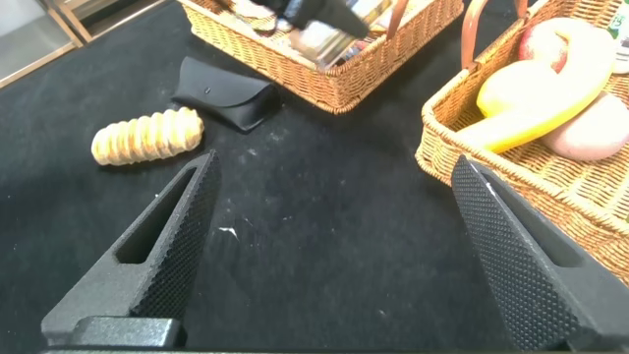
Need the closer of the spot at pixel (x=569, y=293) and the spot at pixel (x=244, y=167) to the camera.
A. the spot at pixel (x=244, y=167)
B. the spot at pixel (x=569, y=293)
B. the spot at pixel (x=569, y=293)
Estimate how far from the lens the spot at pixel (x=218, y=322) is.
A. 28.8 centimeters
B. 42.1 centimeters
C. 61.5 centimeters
A. 28.8 centimeters
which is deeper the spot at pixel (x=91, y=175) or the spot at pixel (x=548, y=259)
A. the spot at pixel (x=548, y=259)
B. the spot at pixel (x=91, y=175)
B. the spot at pixel (x=91, y=175)
